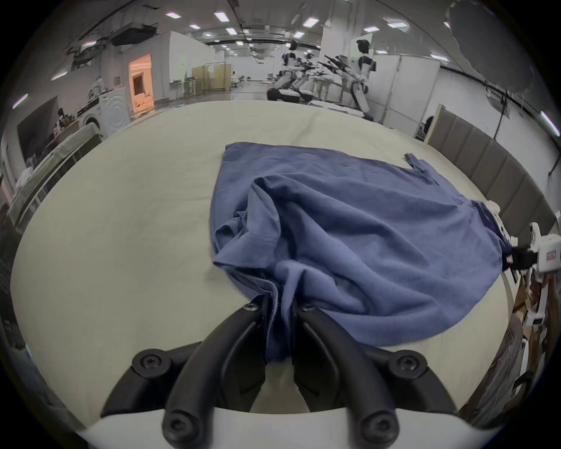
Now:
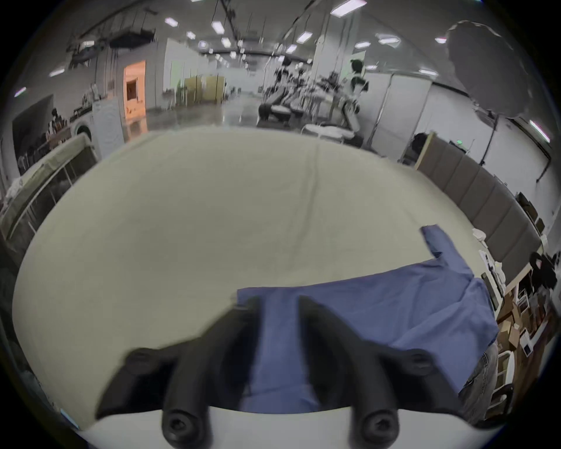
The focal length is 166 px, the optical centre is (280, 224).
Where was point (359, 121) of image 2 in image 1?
[369, 102]
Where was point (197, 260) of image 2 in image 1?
[172, 172]
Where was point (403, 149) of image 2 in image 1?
[414, 130]
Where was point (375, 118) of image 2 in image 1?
[385, 100]
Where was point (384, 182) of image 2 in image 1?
[386, 140]
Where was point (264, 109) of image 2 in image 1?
[272, 93]
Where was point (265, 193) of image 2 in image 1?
[252, 131]
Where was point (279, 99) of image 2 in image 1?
[287, 83]
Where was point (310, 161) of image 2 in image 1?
[306, 117]
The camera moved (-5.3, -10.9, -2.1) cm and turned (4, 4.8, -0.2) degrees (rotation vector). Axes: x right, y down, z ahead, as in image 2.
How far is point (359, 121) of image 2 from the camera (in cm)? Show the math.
Match in image 1: (369, 102)
Lens distortion: too large to triangulate
Depth by eye: about 303.4 cm
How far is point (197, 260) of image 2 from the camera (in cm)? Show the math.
Match in image 1: (172, 172)
Lens distortion: too large to triangulate
Depth by eye: about 20.4 cm
